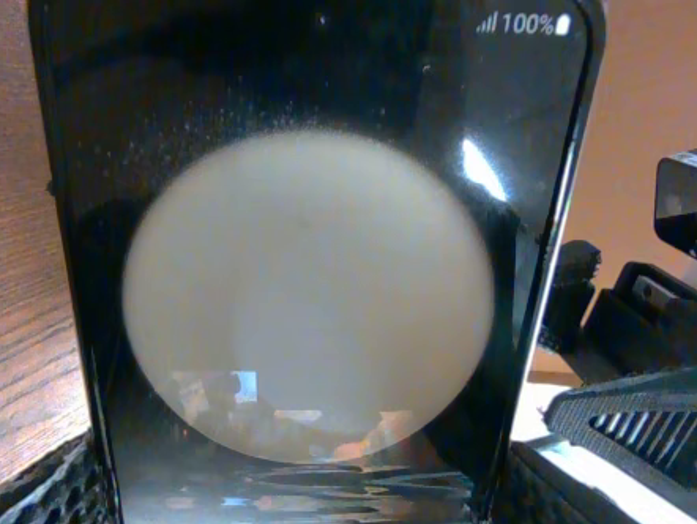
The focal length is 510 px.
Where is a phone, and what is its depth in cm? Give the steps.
Pixel: (314, 149)
Edge pixels: (71, 283), (549, 283)
Span in pixels = 549 - 71 = 478 px
Real span ≈ 7.1 cm
Depth = focal length × real span / span in pixels = 510 × 7.1 / 478 = 7.6 cm
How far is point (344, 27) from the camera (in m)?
0.064
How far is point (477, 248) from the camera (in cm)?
7.5
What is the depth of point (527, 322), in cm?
7.9
